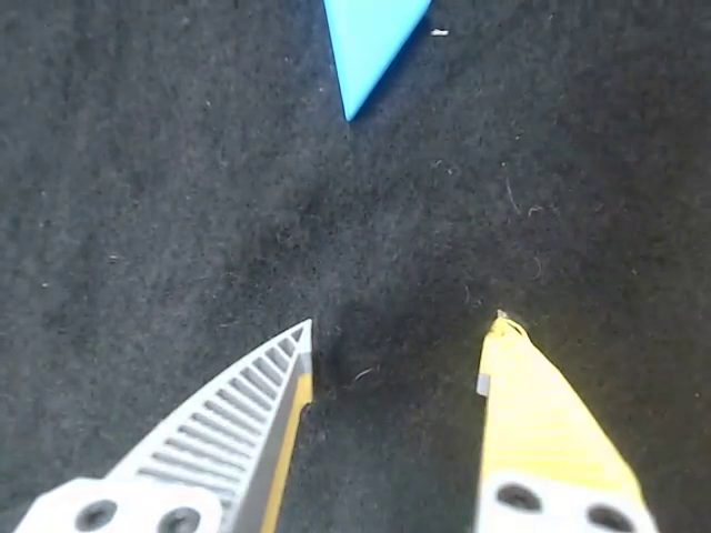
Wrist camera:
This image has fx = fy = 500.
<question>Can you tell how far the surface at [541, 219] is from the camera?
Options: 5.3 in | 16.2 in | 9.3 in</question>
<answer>5.3 in</answer>
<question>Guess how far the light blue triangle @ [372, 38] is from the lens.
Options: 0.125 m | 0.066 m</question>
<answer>0.125 m</answer>
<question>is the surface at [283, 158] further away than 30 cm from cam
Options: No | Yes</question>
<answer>No</answer>
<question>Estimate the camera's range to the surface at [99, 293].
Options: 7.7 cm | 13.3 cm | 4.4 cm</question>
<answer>13.3 cm</answer>
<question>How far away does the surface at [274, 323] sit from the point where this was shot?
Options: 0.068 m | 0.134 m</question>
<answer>0.134 m</answer>
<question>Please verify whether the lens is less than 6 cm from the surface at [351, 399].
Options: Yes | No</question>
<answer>No</answer>
